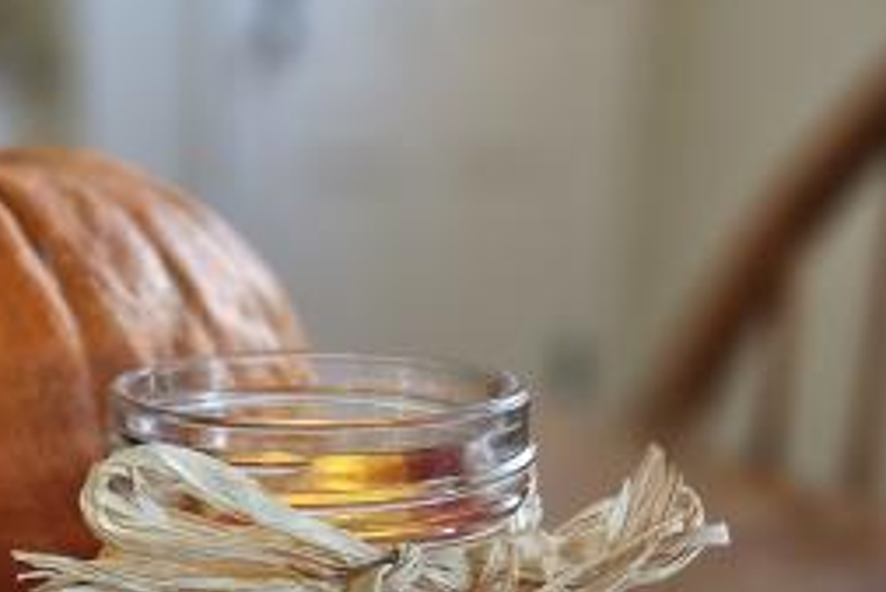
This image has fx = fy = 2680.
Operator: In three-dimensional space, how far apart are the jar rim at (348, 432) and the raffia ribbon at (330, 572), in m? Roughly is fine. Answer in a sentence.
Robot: The straight-line distance between the jar rim at (348, 432) and the raffia ribbon at (330, 572) is 0.03 metres.
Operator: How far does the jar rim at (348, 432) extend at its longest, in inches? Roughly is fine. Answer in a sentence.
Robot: Along its longest axis, the jar rim at (348, 432) measures 3 inches.
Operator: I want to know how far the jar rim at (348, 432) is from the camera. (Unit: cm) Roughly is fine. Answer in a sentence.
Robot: The distance from the camera to the jar rim at (348, 432) is 44 centimetres.
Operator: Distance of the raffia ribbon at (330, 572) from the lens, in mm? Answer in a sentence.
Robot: The raffia ribbon at (330, 572) appears at a camera distance of 415 millimetres.
